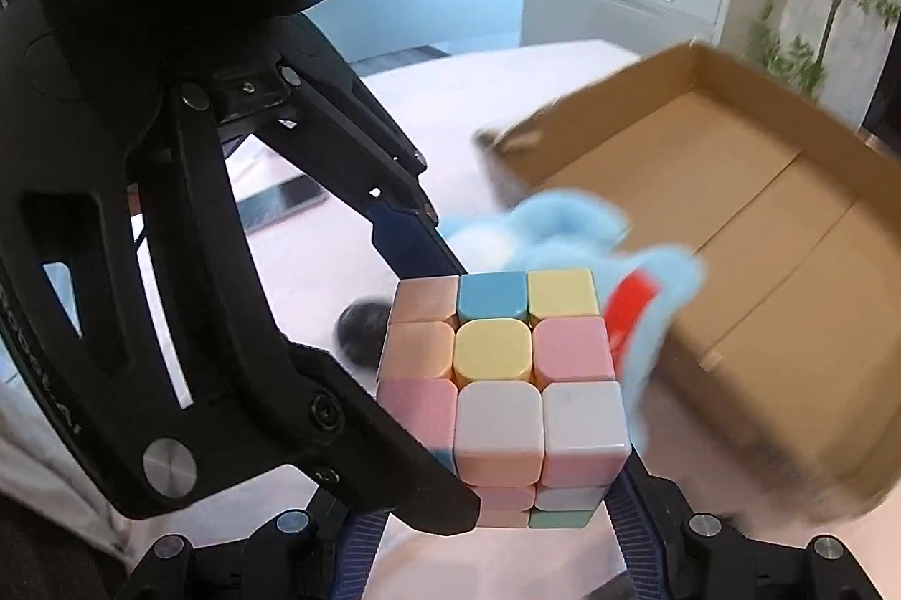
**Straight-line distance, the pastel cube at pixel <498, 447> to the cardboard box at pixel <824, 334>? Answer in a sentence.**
The segment joining the pastel cube at pixel <498, 447> and the cardboard box at pixel <824, 334> has a length of 13.8 in.

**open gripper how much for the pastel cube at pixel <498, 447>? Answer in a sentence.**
In reality, the pastel cube at pixel <498, 447> is 0.8 in wide.

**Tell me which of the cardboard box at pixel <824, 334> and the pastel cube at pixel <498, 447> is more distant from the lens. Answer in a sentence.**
Between the cardboard box at pixel <824, 334> and the pastel cube at pixel <498, 447>, the more distant from the lens is the cardboard box.

